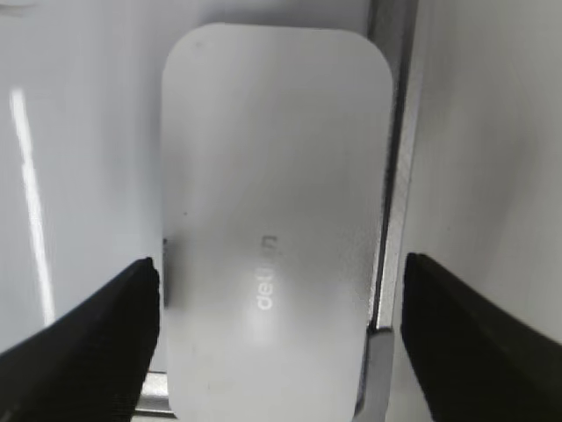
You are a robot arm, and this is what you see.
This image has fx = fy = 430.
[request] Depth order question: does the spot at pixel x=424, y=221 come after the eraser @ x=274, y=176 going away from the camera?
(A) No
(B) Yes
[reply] (B)
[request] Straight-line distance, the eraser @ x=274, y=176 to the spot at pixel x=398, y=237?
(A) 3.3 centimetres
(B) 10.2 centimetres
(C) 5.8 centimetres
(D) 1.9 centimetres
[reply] (C)
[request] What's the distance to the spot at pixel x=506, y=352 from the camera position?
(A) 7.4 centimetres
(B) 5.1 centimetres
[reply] (A)
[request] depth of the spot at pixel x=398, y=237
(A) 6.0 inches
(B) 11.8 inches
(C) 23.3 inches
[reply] (A)
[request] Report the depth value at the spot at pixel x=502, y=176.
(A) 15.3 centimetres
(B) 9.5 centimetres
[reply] (A)
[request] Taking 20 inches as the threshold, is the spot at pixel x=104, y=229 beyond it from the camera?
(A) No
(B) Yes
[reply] (A)
